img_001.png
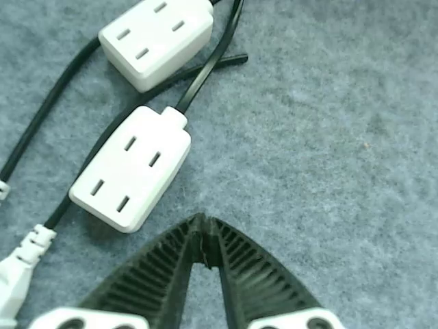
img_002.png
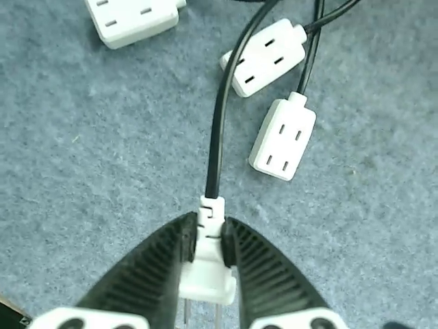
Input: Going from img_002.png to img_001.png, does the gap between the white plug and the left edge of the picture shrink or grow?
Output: shrink
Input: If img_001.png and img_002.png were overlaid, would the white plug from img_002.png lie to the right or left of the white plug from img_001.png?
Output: right
